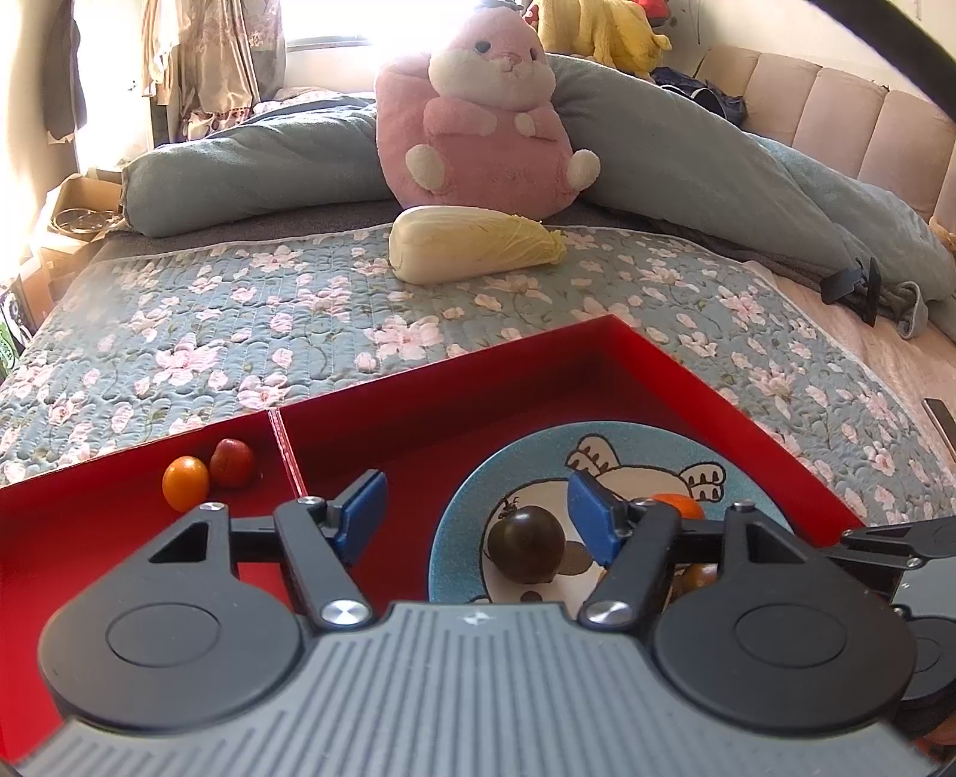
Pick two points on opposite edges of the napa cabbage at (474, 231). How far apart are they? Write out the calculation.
Real span ≈ 7.5 cm
Opposite edges: (472, 206), (479, 276)
Span in pixels = √((479 - 472)² + (276 - 206)²) = 70 px
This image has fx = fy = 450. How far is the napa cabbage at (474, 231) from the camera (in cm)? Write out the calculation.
Depth = focal length · real span / span in pixels = 450 · 7.5 / 70 = 48.2 cm
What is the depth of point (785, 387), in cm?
36.6
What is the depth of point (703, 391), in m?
0.251
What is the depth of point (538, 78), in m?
0.527
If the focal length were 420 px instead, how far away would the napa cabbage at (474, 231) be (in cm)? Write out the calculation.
Depth = focal length · real span / span in pixels = 420 · 7.5 / 70 = 45.0 cm
